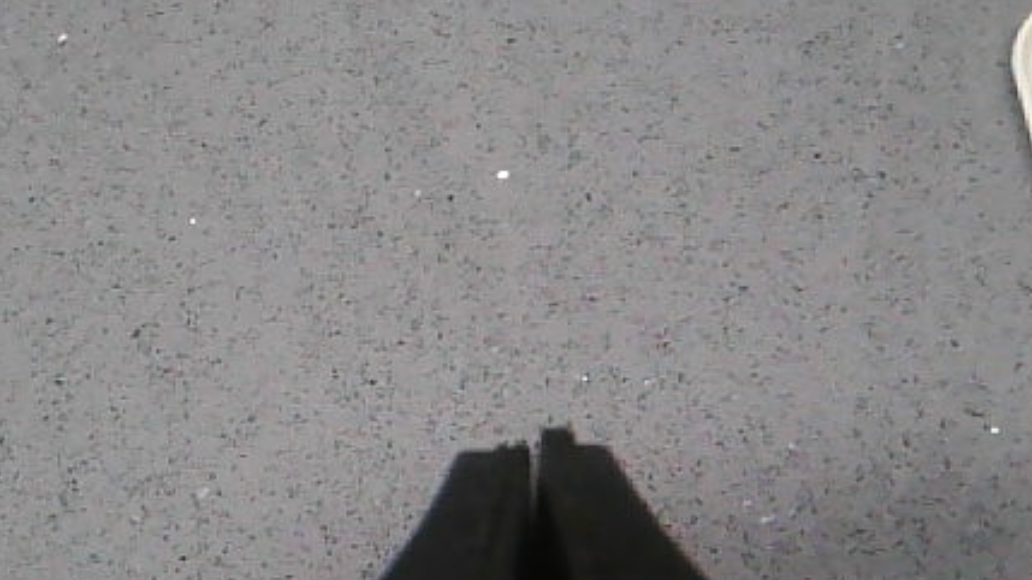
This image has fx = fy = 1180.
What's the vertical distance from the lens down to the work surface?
39.3 cm
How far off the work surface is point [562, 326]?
0.0 cm
